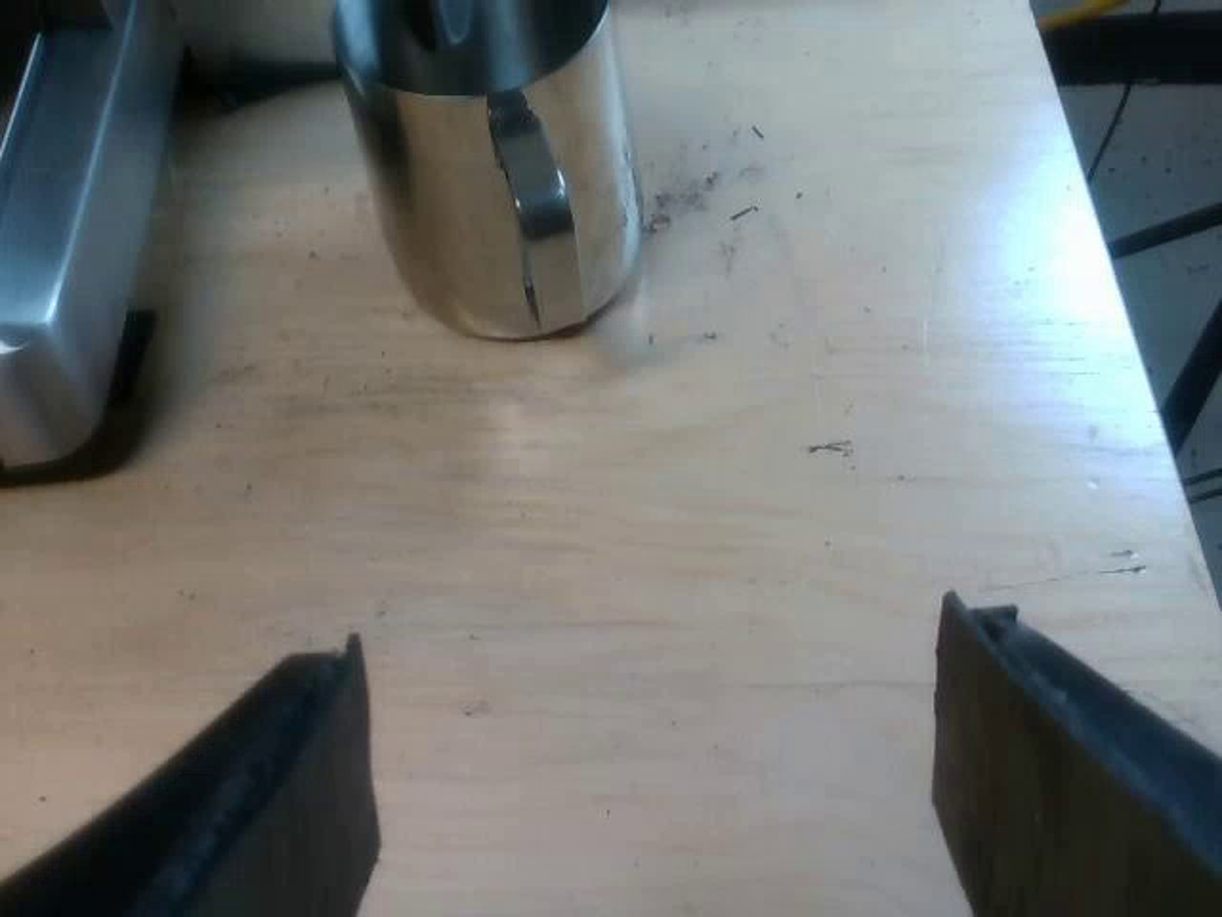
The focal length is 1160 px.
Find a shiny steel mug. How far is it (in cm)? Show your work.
Position in the image: (499, 170)
Edges: (377, 180), (629, 137)
Size in the image = √((629 - 377)² + (180 - 137)²) = 256 px
True size ≈ 7.0 cm
Distance = focal length · true size / size in the image = 1160 · 7.0 / 256 = 31.7 cm
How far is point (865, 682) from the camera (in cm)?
28.9
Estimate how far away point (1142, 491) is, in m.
0.313
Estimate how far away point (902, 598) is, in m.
0.300
